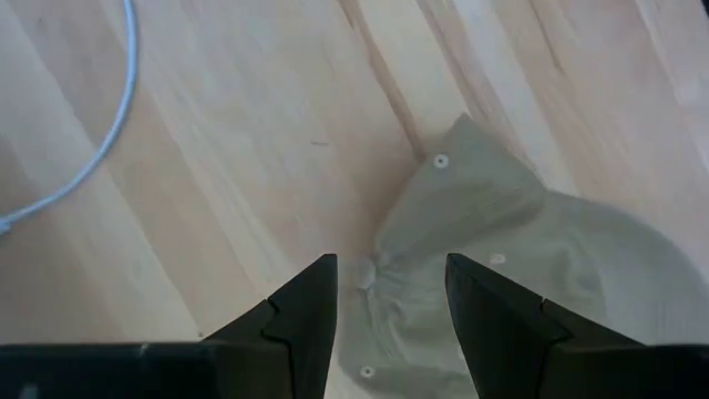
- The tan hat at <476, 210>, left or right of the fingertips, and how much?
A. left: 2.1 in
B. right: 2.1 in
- B
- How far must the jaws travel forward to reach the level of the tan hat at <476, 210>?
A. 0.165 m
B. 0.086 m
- B
